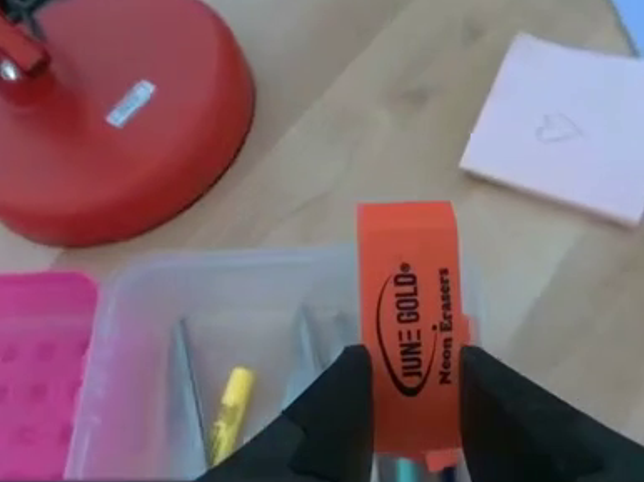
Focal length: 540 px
The straight-line distance between the yellow marker at 239,384 and the orange eraser at 414,324 is 11.1 cm.
The real-world width of the orange eraser at 414,324 is close to 2.0 cm.
From one end to the other, the orange eraser at 414,324 is roughly 4.8 cm.
The scene depth at the orange eraser at 414,324 is 10.4 cm.
The estimated depth of the yellow marker at 239,384 from the camera is 19.5 cm.
